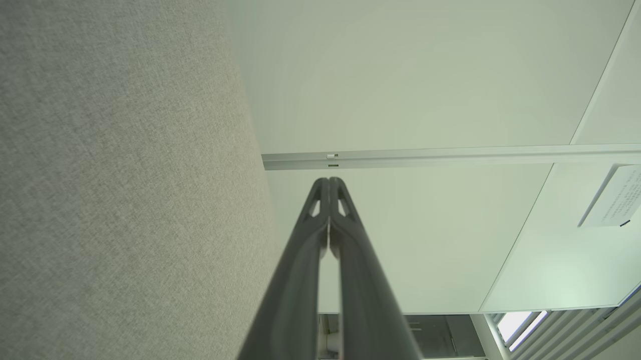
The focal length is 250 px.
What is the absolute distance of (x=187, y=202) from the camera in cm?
21.9

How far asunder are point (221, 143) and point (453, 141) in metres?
0.679

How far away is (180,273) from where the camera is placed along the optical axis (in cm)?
20.7

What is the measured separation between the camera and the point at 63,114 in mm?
121

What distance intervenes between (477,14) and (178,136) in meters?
0.690

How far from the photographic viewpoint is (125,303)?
0.156 m

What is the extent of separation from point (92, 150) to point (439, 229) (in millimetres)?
981

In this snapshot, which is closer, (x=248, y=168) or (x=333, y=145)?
(x=248, y=168)

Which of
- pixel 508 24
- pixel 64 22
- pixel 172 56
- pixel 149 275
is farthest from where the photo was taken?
pixel 508 24

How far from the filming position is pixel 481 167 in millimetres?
762

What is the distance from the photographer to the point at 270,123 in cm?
74.4

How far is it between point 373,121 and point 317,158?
212 mm

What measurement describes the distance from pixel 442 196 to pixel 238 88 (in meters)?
0.745

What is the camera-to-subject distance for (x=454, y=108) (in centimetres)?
67.8

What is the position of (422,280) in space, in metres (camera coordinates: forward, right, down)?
(1.042, 0.437, 0.479)

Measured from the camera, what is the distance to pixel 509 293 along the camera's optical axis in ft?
3.466

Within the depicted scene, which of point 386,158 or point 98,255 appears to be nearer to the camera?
point 98,255

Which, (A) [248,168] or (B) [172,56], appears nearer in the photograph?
(B) [172,56]

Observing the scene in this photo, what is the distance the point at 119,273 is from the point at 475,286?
50.80 inches

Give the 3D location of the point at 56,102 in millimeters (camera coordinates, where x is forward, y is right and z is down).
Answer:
(118, -137, -35)

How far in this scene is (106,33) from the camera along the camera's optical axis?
0.146 m

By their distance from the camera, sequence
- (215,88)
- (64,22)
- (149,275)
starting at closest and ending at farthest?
1. (64,22)
2. (149,275)
3. (215,88)

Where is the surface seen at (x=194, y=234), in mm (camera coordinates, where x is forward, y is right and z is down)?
(228, -121, 62)
